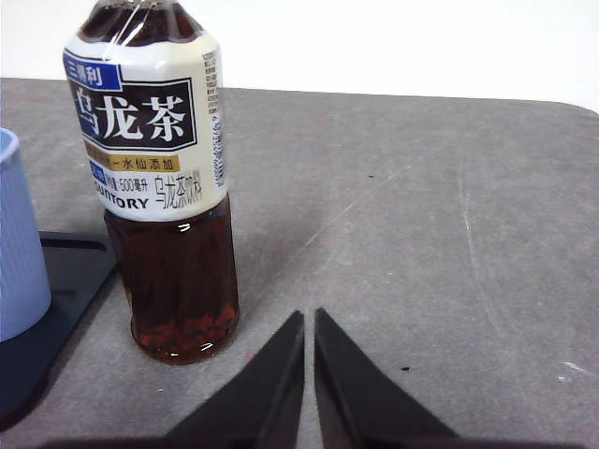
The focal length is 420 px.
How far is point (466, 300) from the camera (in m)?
0.301
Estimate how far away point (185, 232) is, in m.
0.200
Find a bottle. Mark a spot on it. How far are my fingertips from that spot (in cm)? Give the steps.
Where the fingertips would meet: at (310, 324), depth ≈ 12.3 cm
Bottle: at (142, 65), depth ≈ 15.6 cm
Ahead = object depth - fingertip depth = 15.6 - 12.3 = 3.3 cm
Right of the fingertips ≈ -6.1 cm
Down from the fingertips ≈ -8.8 cm
Straight-line distance = √(ahead² + right² + down²) = √(3.3² + (-6.1)² + (-8.8)²) = 11.2 cm
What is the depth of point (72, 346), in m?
0.253
